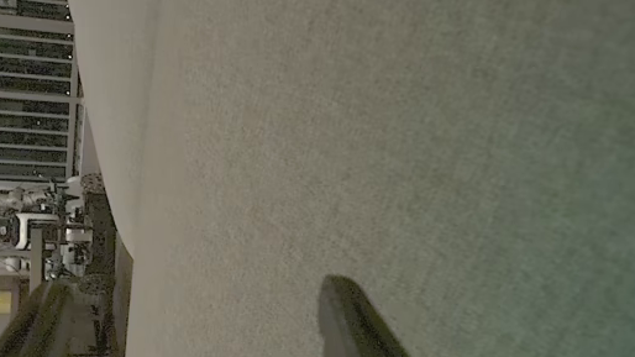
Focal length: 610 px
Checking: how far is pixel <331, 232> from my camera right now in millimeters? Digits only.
192
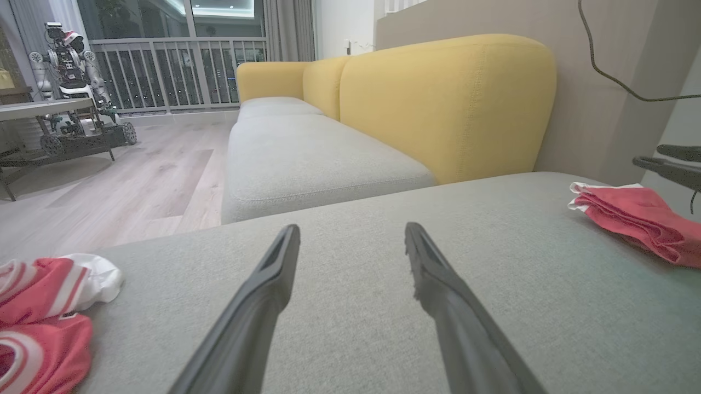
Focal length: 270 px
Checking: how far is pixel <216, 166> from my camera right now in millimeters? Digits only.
1881
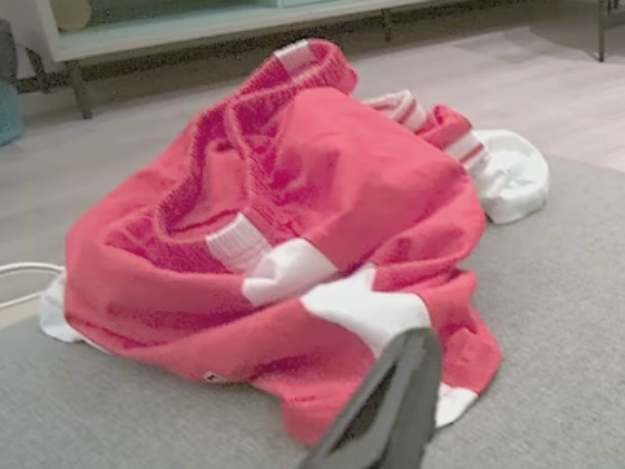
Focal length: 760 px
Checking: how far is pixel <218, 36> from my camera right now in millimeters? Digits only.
2202
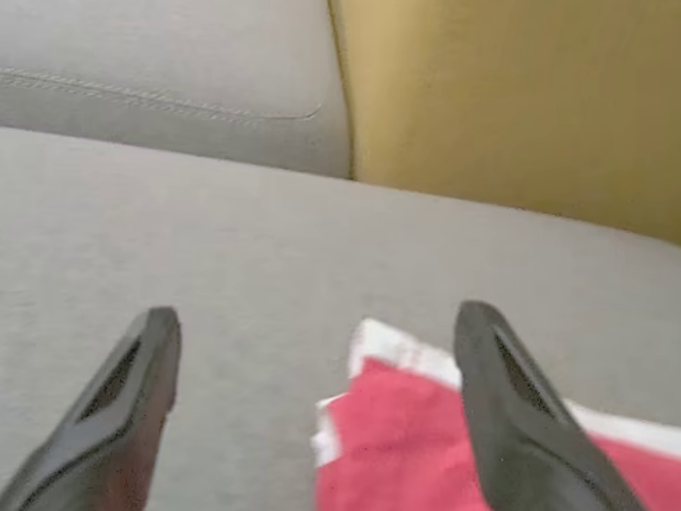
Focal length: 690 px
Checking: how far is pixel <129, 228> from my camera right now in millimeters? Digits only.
314
